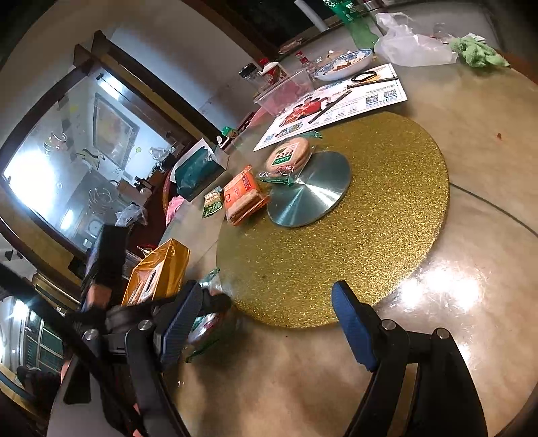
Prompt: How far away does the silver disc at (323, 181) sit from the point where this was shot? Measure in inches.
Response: Around 8.9 in

